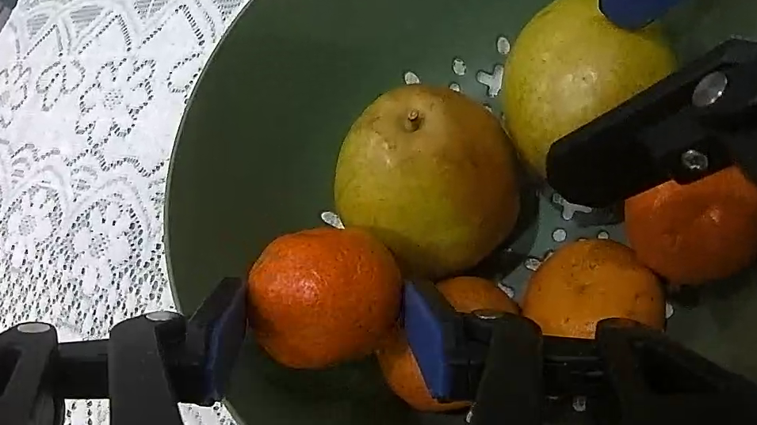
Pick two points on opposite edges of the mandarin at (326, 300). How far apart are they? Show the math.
True span ≈ 3.4 cm
Endpoints: (310, 229), (340, 363)
Span in the image = √((340 - 310)² + (363 - 229)²) = 137 px
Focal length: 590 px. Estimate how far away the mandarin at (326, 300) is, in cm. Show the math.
Depth = focal length × true span / span in the image = 590 × 3.4 / 137 = 14.6 cm
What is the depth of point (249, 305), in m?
0.143
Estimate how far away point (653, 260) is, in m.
0.139
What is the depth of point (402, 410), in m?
0.160
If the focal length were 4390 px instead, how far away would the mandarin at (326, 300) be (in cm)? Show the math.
Depth = focal length × true span / span in the image = 4390 × 3.4 / 137 = 108.9 cm
